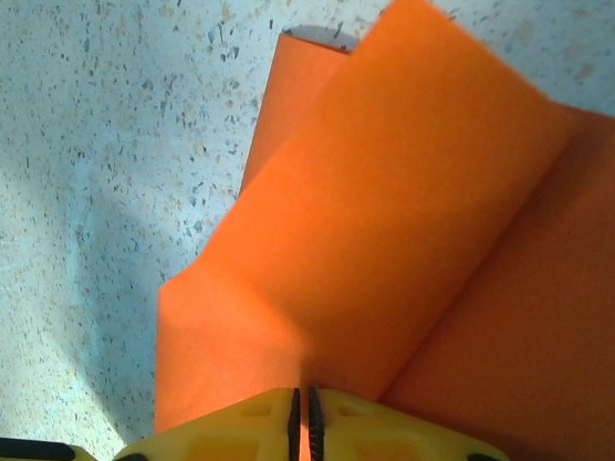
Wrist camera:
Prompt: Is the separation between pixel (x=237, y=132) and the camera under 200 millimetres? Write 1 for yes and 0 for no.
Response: 1

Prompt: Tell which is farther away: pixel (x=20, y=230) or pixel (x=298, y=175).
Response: pixel (x=20, y=230)

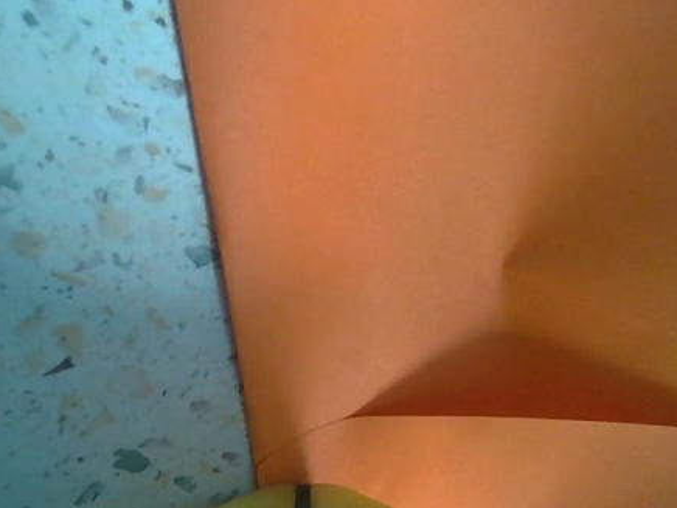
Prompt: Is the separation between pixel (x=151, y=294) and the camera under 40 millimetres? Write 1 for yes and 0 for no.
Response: 0

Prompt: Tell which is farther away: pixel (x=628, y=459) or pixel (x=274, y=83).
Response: pixel (x=628, y=459)

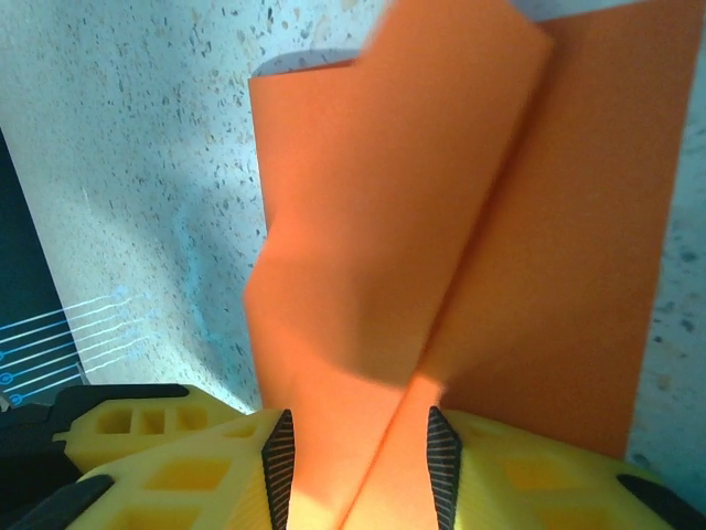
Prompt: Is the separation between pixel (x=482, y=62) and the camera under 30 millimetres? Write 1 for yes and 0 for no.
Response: 0

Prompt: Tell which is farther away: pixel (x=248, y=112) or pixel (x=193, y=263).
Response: pixel (x=193, y=263)

